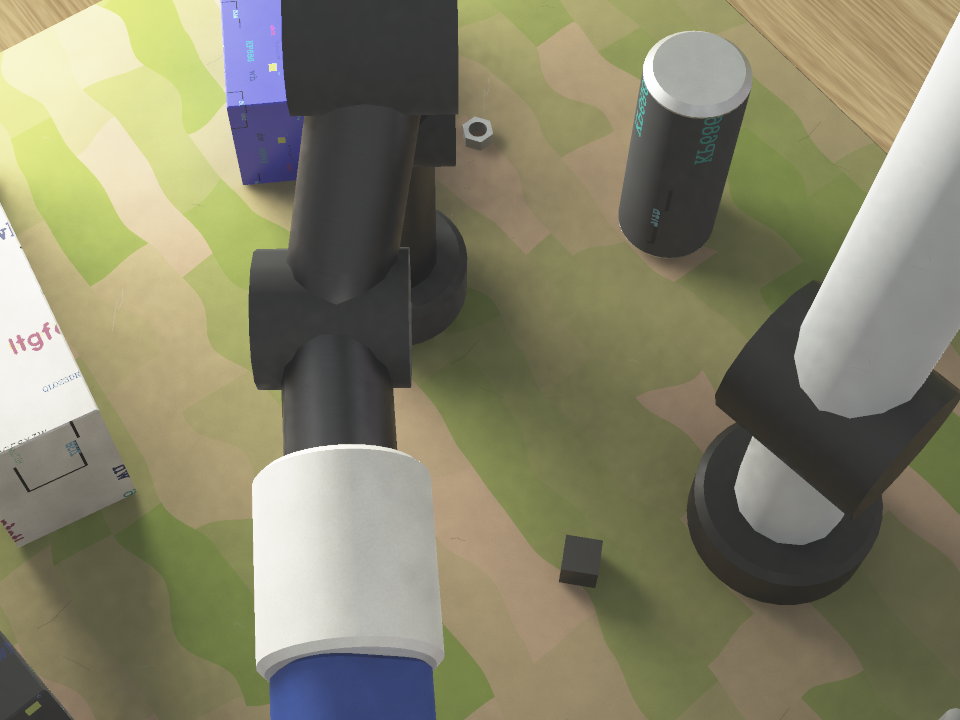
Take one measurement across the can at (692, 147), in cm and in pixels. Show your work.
Actual size ≈ 5.1 cm
Endpoints: (632, 132), (731, 157)
Size in the image = √((731 − 632)² + (157 − 132)²) = 102 px
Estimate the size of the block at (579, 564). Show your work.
Actual size ≈ 2.3 cm
Endpoints: (577, 584), (584, 537)
Size in the image = √((584 − 577)² + (584 − 537)²) = 48 px
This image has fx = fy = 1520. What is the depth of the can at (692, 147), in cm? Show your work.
Distance = focal length × actual size ÷ size in the image = 1520 × 5.1 ÷ 102 = 76.0 cm
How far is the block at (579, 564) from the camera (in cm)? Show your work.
Distance = focal length × actual size ÷ size in the image = 1520 × 2.3 ÷ 48 = 72.8 cm
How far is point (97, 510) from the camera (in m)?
0.762
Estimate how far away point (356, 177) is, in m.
0.573
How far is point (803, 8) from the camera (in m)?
1.935
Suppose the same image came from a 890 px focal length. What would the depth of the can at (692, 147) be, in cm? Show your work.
Distance = focal length × actual size ÷ size in the image = 890 × 5.1 ÷ 102 = 44.5 cm
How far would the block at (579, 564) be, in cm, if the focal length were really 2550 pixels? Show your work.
Distance = focal length × actual size ÷ size in the image = 2550 × 2.3 ÷ 48 = 122.2 cm
